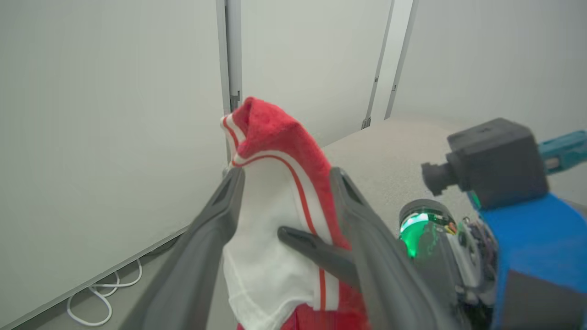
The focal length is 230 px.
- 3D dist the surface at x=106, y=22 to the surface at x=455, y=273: 66 cm
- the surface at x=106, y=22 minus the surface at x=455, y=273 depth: 31 cm
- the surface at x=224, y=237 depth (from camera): 8 cm
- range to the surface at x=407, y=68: 136 cm
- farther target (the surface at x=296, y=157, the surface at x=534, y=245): the surface at x=296, y=157
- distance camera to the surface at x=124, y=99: 50 cm
